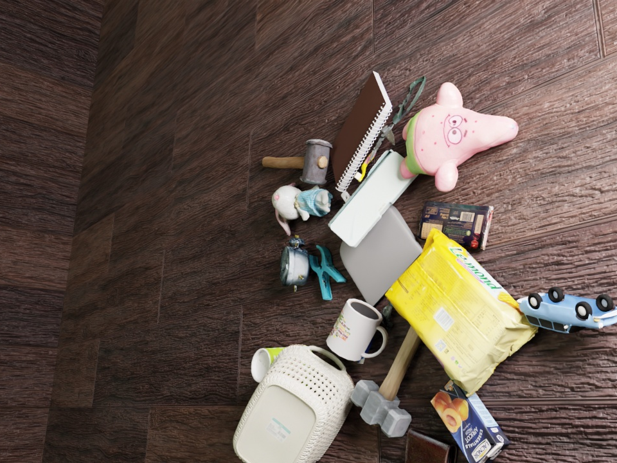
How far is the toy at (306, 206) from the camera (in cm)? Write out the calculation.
Edge pixels: (277, 221), (328, 191)
True size across the line of sight ≈ 13.5 cm
Size in the image = √((328 - 277)² + (221 - 191)²) = 59 px
Focal length ≈ 590 px
Distance = focal length · true size / size in the image = 590 · 13.5 / 59 = 135.0 cm
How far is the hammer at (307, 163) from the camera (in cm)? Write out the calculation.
Edge pixels: (261, 162), (329, 162)
True size across the line of sight ≈ 16.3 cm
Size in the image = 329 - 261 = 68 px
Distance = focal length · true size / size in the image = 590 · 16.3 / 68 = 141.4 cm
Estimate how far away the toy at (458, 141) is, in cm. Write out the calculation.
Edge pixels: (400, 174), (518, 125)
True size across the line of sight ≈ 22.2 cm
Size in the image = √((518 - 400)² + (174 - 125)²) = 128 px
Distance = focal length · true size / size in the image = 590 · 22.2 / 128 = 102.3 cm
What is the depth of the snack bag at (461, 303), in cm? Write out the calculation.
Edge pixels: (428, 234), (529, 341)
True size across the line of sight ≈ 23.5 cm
Size in the image = √((529 - 428)² + (341 - 234)²) = 147 px
Distance = focal length · true size / size in the image = 590 · 23.5 / 147 = 94.3 cm
